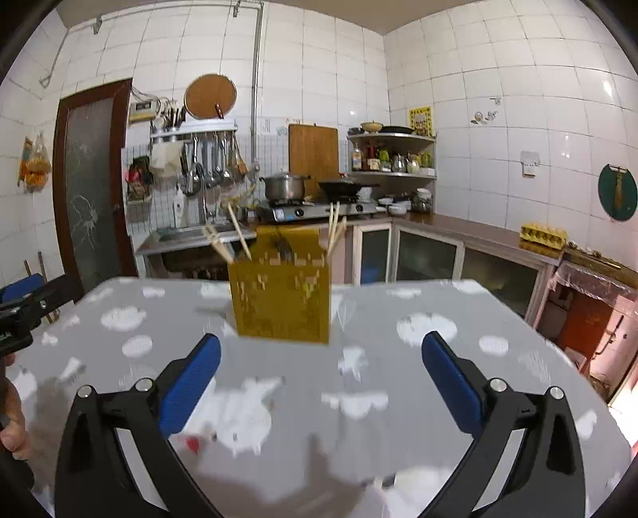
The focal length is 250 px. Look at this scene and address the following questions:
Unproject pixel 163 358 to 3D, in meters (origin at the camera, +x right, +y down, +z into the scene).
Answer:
(-0.242, 0.151, 0.303)

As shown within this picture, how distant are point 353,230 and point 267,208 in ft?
1.707

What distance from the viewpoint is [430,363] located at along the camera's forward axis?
0.308 feet

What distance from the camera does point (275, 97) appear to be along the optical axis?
1516 mm

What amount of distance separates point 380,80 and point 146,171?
7.233ft

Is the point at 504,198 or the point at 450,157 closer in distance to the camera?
the point at 504,198

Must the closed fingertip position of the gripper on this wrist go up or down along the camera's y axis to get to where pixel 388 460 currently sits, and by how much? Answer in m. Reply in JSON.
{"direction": "down", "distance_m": 0.156}

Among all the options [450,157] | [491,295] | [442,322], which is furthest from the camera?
[450,157]

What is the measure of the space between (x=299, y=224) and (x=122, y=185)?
1.234m

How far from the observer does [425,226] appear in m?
1.370

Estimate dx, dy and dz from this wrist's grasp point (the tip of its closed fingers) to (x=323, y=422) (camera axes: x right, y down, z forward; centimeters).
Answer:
(0.3, 13.9, 9.7)

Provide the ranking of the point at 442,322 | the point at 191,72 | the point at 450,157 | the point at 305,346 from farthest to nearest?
1. the point at 450,157
2. the point at 191,72
3. the point at 442,322
4. the point at 305,346

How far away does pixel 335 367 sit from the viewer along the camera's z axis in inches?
12.38

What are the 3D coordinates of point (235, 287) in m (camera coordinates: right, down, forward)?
(-0.127, 0.039, 0.355)

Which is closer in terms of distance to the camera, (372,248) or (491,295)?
(491,295)

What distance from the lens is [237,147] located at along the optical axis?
1469 millimetres

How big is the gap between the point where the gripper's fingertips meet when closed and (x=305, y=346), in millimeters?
252

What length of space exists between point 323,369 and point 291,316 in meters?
0.094

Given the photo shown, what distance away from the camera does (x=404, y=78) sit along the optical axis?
1.755m

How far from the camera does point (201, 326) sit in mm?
393

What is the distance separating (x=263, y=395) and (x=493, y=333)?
39.3 centimetres

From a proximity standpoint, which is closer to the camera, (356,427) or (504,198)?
(356,427)

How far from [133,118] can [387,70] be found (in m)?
2.321

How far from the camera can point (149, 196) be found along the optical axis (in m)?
1.261

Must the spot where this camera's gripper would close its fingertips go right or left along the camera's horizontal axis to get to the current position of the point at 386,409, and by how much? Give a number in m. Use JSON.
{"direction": "right", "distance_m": 0.076}

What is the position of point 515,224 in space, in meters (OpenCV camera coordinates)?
(1.348, -0.257, 1.280)

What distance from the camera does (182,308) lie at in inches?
17.72
